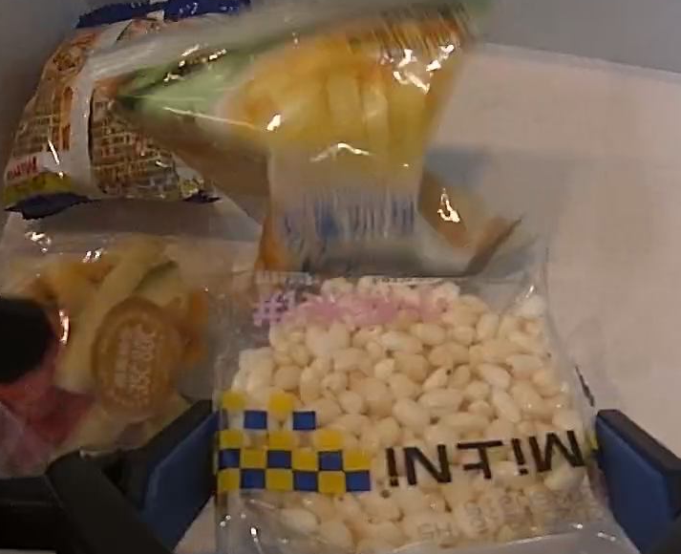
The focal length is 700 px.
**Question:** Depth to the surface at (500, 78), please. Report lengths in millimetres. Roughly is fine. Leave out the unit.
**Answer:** 256

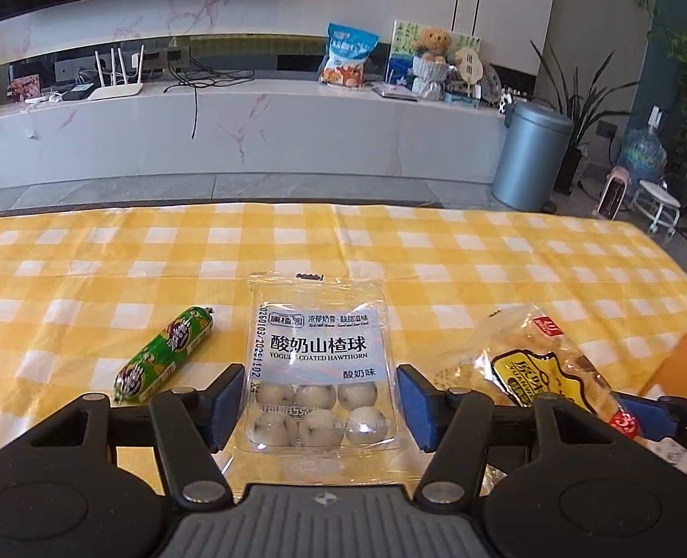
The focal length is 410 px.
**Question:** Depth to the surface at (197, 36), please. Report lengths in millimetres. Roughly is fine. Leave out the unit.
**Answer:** 1267

